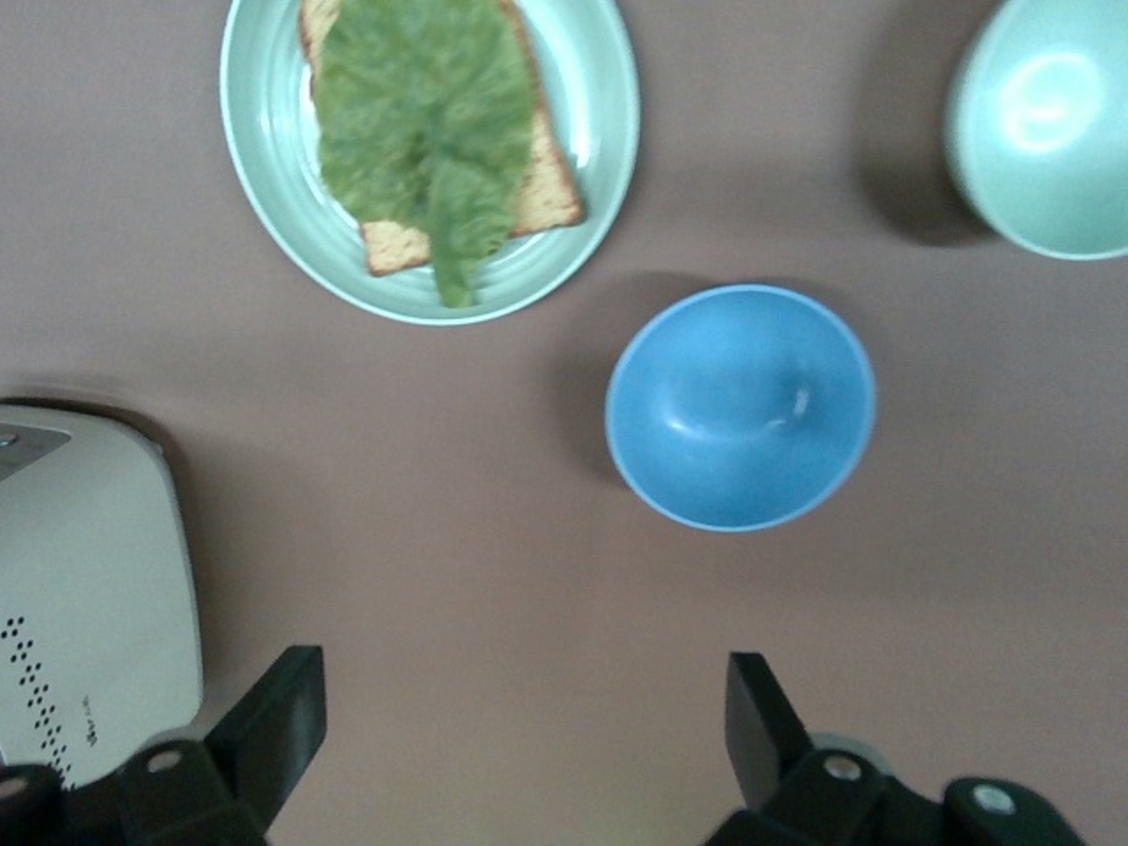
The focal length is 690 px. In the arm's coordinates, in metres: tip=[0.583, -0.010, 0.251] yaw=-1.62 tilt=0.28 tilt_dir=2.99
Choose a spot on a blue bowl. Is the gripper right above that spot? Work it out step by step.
Blue bowl: pixel (741, 408)
Where the gripper would land: (563, 381)
Gap right in the image ≈ 0.103 m
Gap up in the image ≈ -0.012 m
Image right, in the arm's axes = (cos(yaw), sin(yaw)) = (cos(-1.62), sin(-1.62)) = (-0.049, -0.999)
Image up, in the arm's axes = (-sin(yaw), cos(yaw)) = (0.999, -0.049)
Move = gap right · image right + gap up · image up = 0.103 · (-0.049, -0.999) + (-0.012) · (0.999, -0.049) = (-0.017, -0.102) m
Target = tip + move = (0.583, -0.010) + (-0.017, -0.102) = (0.566, -0.112) m
Distance to move = √((-0.017)² + (-0.102)²) = 0.103 m
Lined up (within 0.02 m)? 0.103 ≥ 0.02, so no
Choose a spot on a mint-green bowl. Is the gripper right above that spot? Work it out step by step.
Mint-green bowl: pixel (1049, 126)
Where the gripper would land: (563, 381)
Gap right in the image ≈ 0.242 m
Gap up in the image ≈ 0.135 m
Image right, in the arm's axes = (cos(yaw), sin(yaw)) = (cos(-1.62), sin(-1.62)) = (-0.049, -0.999)
Image up, in the arm's axes = (-sin(yaw), cos(yaw)) = (0.999, -0.049)
Move = gap right · image right + gap up · image up = 0.242 · (-0.049, -0.999) + 0.135 · (0.999, -0.049) = (0.123, -0.248) m
Target = tip + move = (0.583, -0.010) + (0.123, -0.248) = (0.706, -0.258) m
Distance to move = √(0.123² + (-0.248)²) = 0.277 m
Lined up (within 0.02 m)? 0.277 ≥ 0.02, so no
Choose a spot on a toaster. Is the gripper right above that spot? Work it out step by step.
Toaster: pixel (89, 601)
Where the gripper would land: (563, 381)
Gap right in the image ≈ -0.241 m
Gap up in the image ≈ -0.083 m
Image right, in the arm's axes = (cos(yaw), sin(yaw)) = (cos(-1.62), sin(-1.62)) = (-0.049, -0.999)
Image up, in the arm's axes = (-sin(yaw), cos(yaw)) = (0.999, -0.049)
Move = gap right · image right + gap up · image up = -0.241 · (-0.049, -0.999) + (-0.083) · (0.999, -0.049) = (-0.071, 0.245) m
Target = tip + move = (0.583, -0.010) + (-0.071, 0.245) = (0.512, 0.235) m
Distance to move = √((-0.071)² + 0.245²) = 0.255 m
Lined up (within 0.02 m)? 0.255 ≥ 0.02, so no
